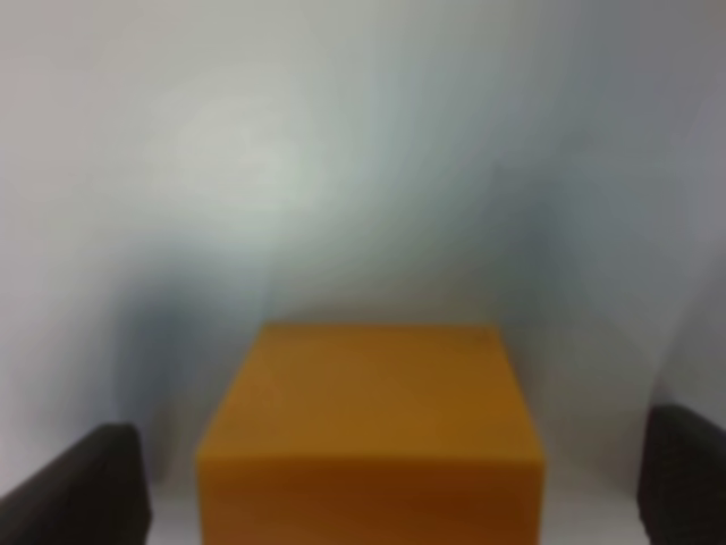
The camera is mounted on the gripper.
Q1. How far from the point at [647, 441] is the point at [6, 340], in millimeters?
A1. Approximately 117 mm

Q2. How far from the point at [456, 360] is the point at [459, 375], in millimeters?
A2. Approximately 6 mm

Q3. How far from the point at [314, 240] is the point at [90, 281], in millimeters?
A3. Approximately 42 mm

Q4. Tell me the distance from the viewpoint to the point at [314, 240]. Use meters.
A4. Approximately 0.124 m

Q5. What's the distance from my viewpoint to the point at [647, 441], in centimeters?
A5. Approximately 11.7 cm

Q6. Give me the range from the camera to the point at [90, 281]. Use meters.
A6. Approximately 0.128 m

